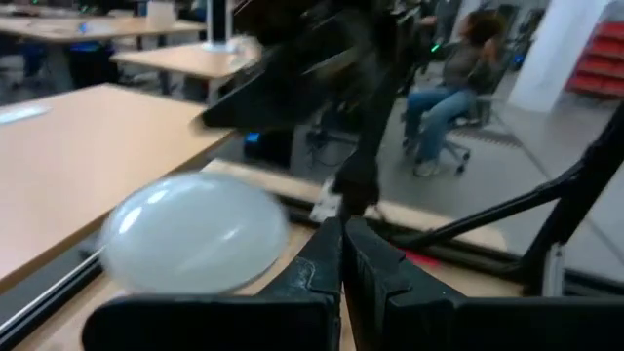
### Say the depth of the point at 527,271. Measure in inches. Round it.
Around 22 in.

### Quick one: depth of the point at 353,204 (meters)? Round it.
Around 0.63 m.

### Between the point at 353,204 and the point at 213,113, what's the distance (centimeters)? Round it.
Around 45 cm.

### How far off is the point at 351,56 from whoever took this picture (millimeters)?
Around 212 mm.

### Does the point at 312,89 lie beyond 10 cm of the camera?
Yes.

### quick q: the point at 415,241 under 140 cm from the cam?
Yes.

